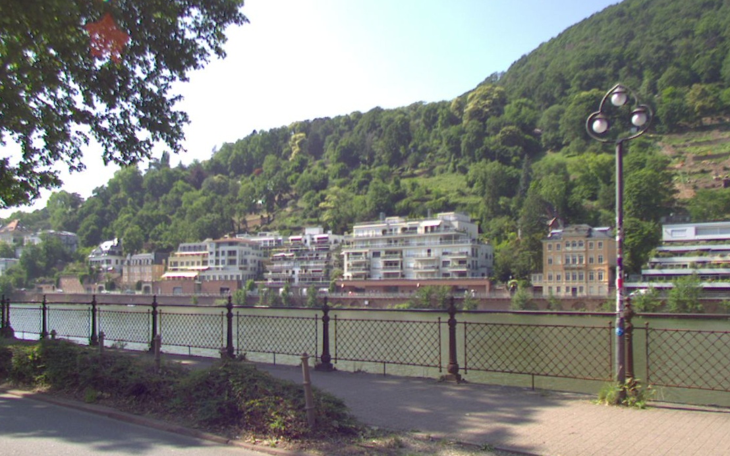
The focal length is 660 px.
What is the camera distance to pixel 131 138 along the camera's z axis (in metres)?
22.5

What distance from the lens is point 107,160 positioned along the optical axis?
23.0 m

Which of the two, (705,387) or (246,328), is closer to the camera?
(705,387)

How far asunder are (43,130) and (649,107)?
22874 millimetres

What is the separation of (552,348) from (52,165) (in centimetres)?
2148

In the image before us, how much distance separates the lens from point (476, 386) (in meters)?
9.86

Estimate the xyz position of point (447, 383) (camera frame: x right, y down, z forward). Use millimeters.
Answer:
(1235, 2330, 10232)

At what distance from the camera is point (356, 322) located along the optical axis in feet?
37.7

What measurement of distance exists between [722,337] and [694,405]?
875 millimetres

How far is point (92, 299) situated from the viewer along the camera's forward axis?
15.9 meters

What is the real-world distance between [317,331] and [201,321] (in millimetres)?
3090

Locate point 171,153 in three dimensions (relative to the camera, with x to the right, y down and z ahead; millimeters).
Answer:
(-6578, -2459, 21884)

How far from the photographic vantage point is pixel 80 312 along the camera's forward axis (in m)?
16.2

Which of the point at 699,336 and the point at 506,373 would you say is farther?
the point at 506,373

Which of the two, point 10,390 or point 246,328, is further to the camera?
point 246,328

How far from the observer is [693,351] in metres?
8.60

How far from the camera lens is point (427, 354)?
10631 millimetres

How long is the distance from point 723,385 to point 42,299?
15.9 metres

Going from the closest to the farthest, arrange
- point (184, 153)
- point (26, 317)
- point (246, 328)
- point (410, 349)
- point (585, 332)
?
1. point (585, 332)
2. point (410, 349)
3. point (246, 328)
4. point (26, 317)
5. point (184, 153)

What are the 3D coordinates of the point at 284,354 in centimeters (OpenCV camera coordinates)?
(-153, 232, 1228)

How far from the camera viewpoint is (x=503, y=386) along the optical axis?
10008 mm

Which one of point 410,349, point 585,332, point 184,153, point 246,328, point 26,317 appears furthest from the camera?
point 184,153

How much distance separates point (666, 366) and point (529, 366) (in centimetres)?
171
